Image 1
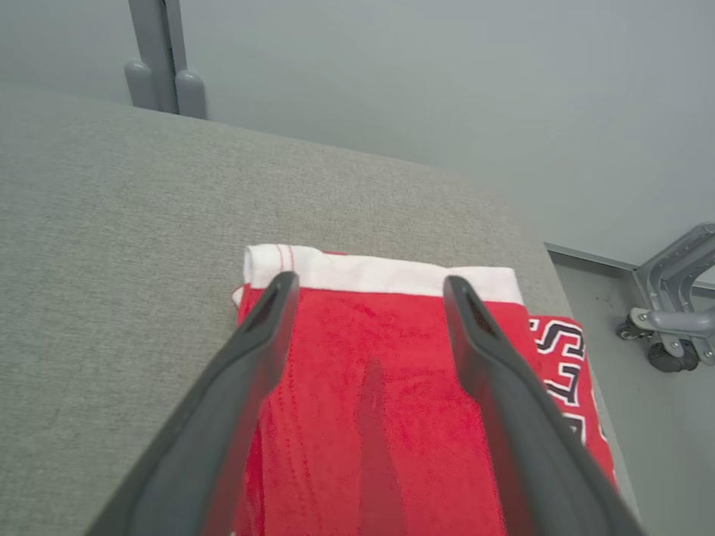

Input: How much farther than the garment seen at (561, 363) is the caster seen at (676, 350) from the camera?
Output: It's 52.0 cm deeper.
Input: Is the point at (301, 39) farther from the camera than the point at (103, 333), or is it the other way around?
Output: The point at (301, 39).
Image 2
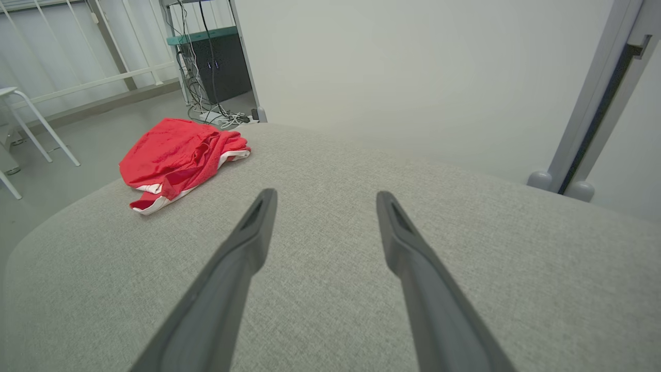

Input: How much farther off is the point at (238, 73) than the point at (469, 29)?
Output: Around 169.6 cm, I think.
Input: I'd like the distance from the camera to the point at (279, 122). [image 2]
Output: 105.6 cm or so.
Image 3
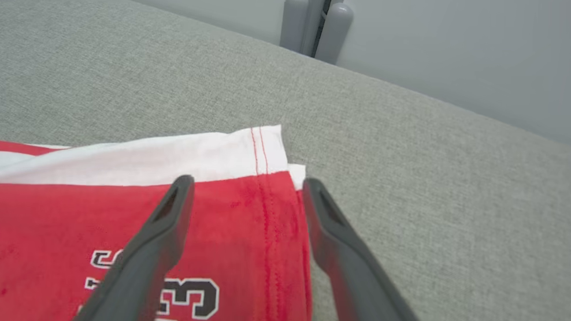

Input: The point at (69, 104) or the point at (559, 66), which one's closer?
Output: The point at (69, 104), it seems.
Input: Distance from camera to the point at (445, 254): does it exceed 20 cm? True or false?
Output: False.
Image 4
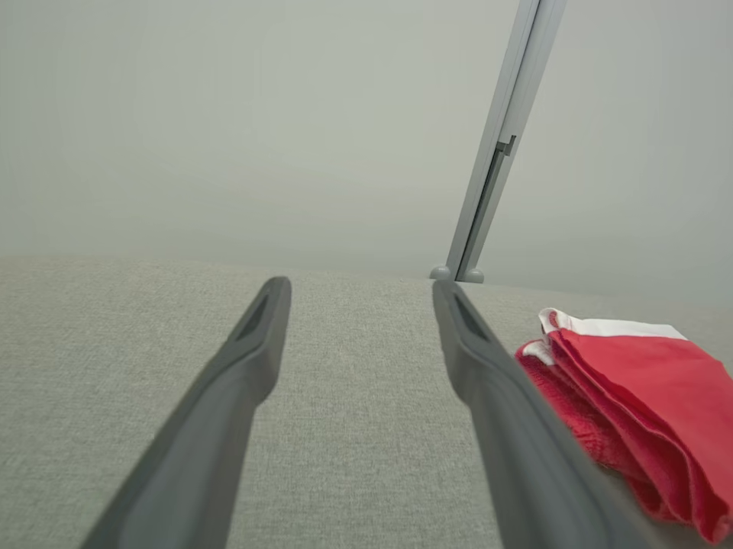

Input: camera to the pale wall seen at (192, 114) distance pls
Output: The depth is 58.0 cm.
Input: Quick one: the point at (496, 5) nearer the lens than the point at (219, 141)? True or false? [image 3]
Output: False.
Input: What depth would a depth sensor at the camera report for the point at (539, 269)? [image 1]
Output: 30.9 cm, roughly.
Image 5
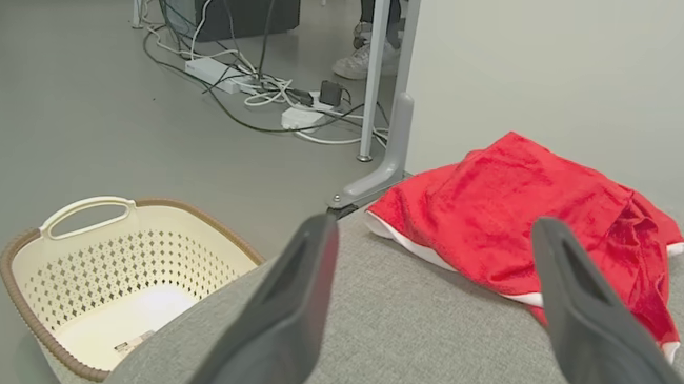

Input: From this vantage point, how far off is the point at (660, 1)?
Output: Roughly 66.9 cm.
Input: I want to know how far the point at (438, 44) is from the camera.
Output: Looks like 97.4 cm.
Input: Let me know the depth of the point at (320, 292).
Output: The point at (320, 292) sits about 9.0 cm away.
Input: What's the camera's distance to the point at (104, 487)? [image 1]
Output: It's roughly 15.4 cm from the lens.
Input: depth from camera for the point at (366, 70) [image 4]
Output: Its depth is about 56.3 cm.
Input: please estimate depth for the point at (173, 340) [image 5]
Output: 29.8 cm from the camera.
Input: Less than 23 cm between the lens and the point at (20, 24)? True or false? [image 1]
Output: False.
